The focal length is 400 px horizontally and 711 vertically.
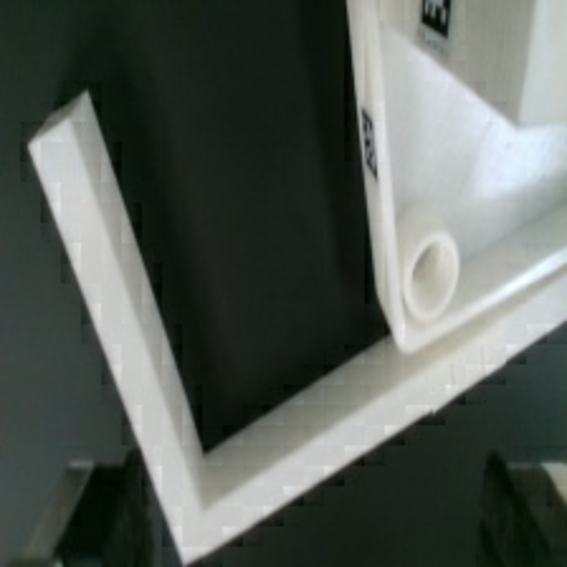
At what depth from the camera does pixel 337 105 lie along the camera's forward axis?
23.3 centimetres

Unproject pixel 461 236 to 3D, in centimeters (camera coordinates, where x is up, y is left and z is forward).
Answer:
(1.6, -11.6, 26.7)

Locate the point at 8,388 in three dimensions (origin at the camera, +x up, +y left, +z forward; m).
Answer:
(-0.038, 0.173, 0.248)

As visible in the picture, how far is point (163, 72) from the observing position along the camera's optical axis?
0.701 ft

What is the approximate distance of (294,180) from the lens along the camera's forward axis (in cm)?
24.1

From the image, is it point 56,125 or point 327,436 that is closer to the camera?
point 56,125

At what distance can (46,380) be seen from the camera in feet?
0.822

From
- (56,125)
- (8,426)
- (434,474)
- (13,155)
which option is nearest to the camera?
(56,125)

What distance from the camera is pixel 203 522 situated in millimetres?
258

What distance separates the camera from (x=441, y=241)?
0.776 ft

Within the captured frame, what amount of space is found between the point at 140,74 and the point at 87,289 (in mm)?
69

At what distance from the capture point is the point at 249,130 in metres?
0.229

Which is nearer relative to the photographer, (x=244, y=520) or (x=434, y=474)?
(x=244, y=520)

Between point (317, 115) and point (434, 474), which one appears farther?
point (434, 474)

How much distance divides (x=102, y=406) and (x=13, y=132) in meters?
0.106

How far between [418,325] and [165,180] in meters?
0.159

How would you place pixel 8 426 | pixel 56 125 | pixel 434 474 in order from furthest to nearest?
pixel 434 474, pixel 8 426, pixel 56 125

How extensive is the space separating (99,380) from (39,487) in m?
0.065

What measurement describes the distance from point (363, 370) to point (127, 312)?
0.496 feet

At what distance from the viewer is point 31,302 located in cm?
23.6

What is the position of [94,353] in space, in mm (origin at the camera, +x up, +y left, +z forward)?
(-26, 120, 251)

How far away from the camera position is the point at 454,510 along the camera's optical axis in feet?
1.114

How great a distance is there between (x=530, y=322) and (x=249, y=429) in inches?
7.46
